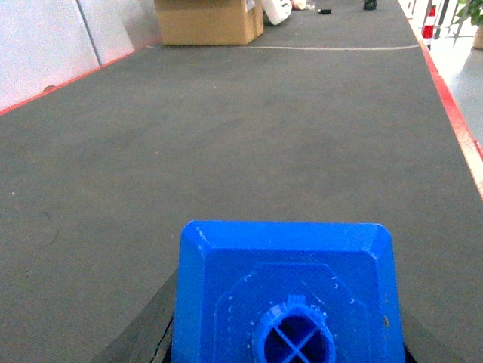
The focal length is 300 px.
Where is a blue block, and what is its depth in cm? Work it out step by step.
Position in the image: (272, 291)
Endpoints: (177, 291), (396, 291)
Size in pixels = 396 - 177 = 219 px
Physical size ≈ 4.6 cm
Depth = focal length * physical size / size in pixels = 300 * 4.6 / 219 = 6.3 cm
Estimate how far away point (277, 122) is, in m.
0.745
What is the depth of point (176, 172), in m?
0.594
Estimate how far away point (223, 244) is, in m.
0.063
